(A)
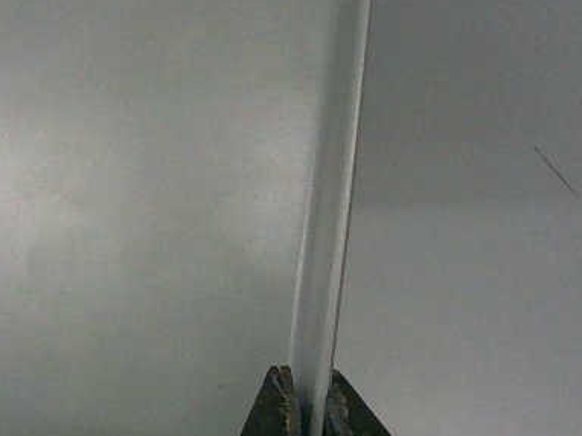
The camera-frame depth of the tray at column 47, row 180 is 0.125m.
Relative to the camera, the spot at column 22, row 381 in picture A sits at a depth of 0.113m.
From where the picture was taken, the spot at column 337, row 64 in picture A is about 0.130m away.
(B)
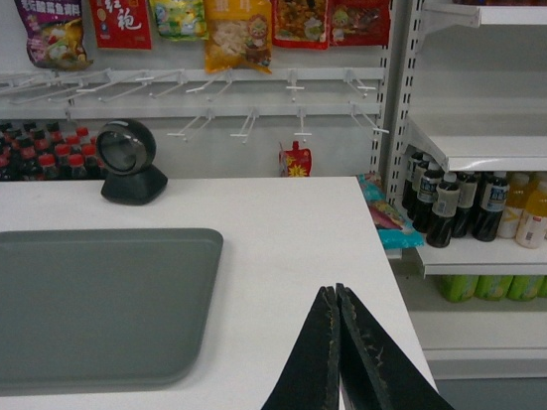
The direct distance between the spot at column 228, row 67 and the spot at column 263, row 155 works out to 0.273m.
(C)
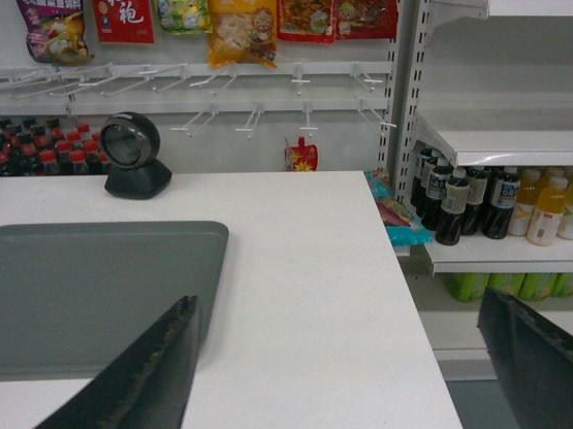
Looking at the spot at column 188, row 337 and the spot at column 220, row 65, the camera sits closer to the spot at column 188, row 337.
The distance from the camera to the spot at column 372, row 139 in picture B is 1.175m.
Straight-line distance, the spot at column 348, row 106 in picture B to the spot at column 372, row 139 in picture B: 0.130m.
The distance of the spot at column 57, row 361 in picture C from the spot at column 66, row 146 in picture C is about 0.731m.
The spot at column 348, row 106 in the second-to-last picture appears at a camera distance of 1.119m.
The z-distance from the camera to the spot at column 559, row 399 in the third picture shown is 0.073m.
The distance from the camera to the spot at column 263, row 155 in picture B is 1.199m.
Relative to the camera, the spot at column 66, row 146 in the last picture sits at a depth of 0.998m.
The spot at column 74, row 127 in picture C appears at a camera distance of 1.167m.
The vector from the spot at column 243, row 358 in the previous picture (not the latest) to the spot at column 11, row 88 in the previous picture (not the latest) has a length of 1.068m.
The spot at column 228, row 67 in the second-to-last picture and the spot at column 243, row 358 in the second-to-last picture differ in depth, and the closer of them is the spot at column 243, row 358 in the second-to-last picture.
